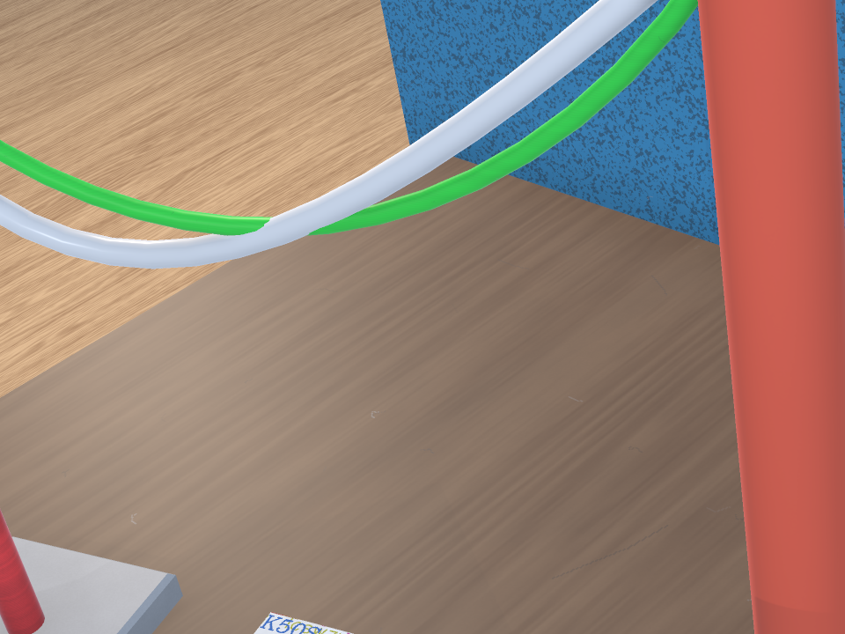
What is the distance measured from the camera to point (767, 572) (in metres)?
0.403

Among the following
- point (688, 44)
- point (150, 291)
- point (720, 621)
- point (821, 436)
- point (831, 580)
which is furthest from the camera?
point (150, 291)

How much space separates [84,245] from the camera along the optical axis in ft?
1.533

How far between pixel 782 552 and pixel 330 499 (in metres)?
0.299

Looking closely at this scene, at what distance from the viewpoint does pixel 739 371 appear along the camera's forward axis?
0.374 meters

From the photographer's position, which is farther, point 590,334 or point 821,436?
point 590,334

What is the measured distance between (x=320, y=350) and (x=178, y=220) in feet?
1.051

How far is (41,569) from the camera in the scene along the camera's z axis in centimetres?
63.7

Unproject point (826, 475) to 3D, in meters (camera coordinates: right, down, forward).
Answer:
(0.095, 0.038, 0.381)

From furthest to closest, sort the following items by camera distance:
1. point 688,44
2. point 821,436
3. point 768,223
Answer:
point 688,44
point 821,436
point 768,223

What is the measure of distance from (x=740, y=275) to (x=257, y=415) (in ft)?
1.315

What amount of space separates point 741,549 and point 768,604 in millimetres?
192

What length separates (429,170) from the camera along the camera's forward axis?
0.393 metres

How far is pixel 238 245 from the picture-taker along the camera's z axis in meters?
0.436

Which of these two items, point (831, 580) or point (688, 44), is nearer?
point (831, 580)

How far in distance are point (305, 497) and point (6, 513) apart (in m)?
0.135

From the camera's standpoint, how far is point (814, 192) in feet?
1.117

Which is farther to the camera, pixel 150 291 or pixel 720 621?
pixel 150 291

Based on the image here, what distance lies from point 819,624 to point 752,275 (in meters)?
0.105

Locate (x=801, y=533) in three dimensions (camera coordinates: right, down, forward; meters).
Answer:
(0.092, 0.052, 0.390)

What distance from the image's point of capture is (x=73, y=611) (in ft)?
2.011

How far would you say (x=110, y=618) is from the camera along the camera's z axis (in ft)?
1.987

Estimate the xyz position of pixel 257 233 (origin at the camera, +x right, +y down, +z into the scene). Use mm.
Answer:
(-44, -22, 431)
